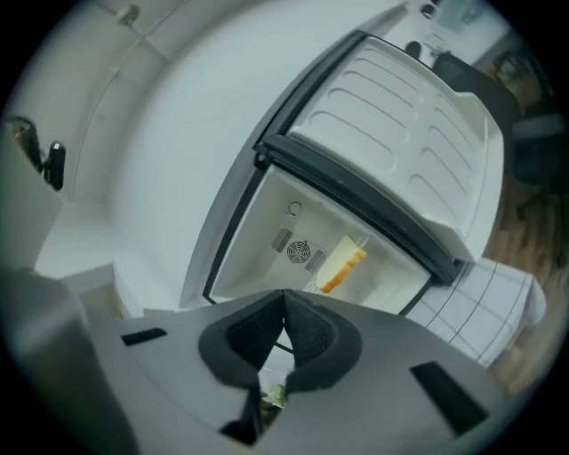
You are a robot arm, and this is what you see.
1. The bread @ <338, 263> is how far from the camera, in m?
0.267 m
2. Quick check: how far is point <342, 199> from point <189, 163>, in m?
0.691 m
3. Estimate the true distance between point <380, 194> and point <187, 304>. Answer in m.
1.084 m
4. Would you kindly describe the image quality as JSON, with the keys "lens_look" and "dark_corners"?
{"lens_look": "fisheye", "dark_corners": true}
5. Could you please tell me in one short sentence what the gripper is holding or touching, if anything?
I can't tell for certain, but something with green and white parts is visible between the gripper's jaws.
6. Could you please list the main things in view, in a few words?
Open white container with lid, bread-like item, checked cloth, chair, gripper.
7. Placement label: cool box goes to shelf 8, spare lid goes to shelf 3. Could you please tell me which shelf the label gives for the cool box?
The label gives shelf 8 for the cool box.
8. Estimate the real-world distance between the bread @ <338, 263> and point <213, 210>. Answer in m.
0.536 m
